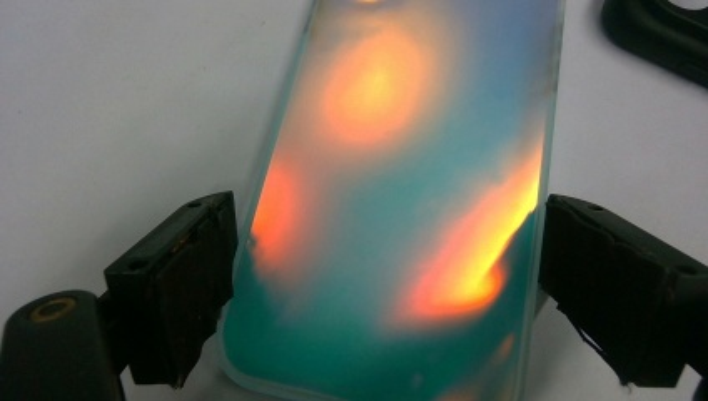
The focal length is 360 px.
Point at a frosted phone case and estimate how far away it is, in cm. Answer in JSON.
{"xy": [379, 313], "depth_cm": 8.6}
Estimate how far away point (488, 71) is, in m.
0.111
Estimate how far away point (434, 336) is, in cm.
8.9
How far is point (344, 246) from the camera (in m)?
0.098
